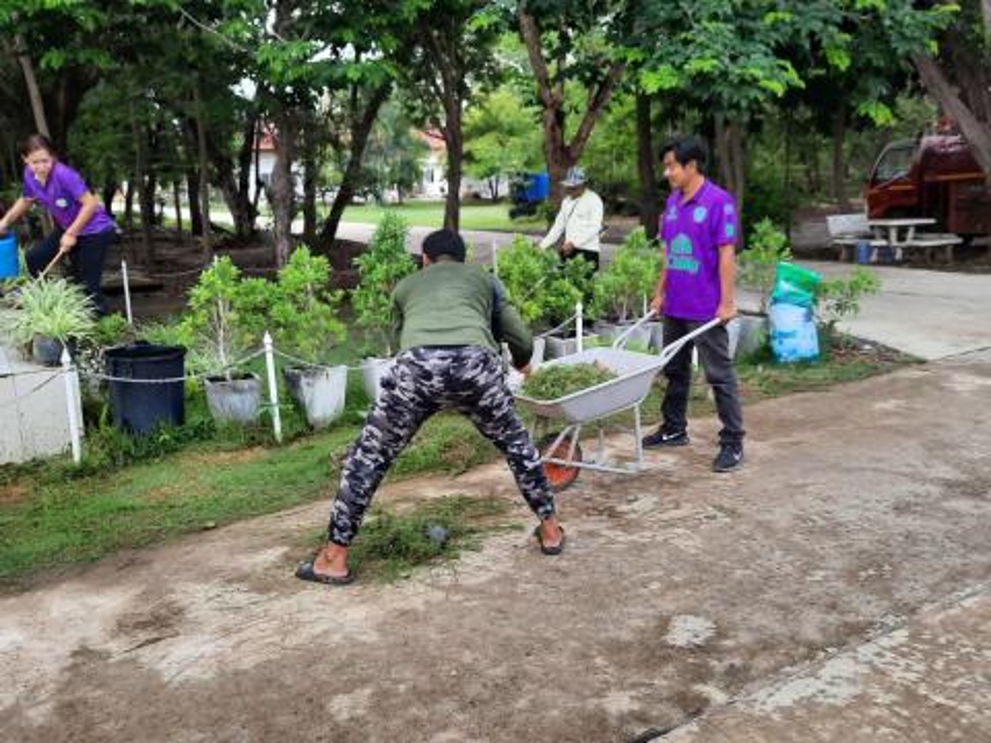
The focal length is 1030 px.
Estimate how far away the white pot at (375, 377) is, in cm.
709.0
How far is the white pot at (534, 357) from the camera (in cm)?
757.0
